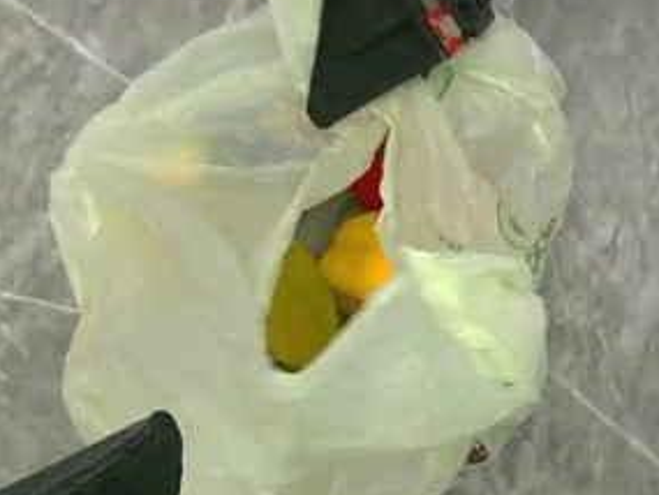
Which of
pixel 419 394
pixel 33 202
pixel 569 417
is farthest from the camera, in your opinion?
pixel 33 202

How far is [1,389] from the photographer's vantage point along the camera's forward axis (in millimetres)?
509

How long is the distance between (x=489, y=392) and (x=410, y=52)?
6.27 inches

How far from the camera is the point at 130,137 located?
46.0cm

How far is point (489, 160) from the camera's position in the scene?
1.373 feet

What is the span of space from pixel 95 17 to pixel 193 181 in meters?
0.215

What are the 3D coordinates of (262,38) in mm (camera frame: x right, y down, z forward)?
(-32, -104, 479)

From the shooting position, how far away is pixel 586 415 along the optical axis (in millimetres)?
484

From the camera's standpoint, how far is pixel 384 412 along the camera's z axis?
1.094 feet

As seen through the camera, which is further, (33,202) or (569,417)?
(33,202)

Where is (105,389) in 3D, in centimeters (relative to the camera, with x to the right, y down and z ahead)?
(-9.6, 6.3, 41.0)

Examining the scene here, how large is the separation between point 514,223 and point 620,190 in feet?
0.540

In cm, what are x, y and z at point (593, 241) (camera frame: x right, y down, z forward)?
(15.8, -0.4, 53.2)

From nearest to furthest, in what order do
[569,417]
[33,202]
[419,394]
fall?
1. [419,394]
2. [569,417]
3. [33,202]

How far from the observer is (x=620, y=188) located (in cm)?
54.7

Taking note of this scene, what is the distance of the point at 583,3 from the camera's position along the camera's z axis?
0.612 m

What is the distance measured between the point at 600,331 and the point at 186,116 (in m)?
0.253

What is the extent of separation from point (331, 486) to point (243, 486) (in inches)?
1.37

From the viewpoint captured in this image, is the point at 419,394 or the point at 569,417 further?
the point at 569,417

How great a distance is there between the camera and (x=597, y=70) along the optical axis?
58.7 cm

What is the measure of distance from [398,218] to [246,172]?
108mm

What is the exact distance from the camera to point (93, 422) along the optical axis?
41.6cm
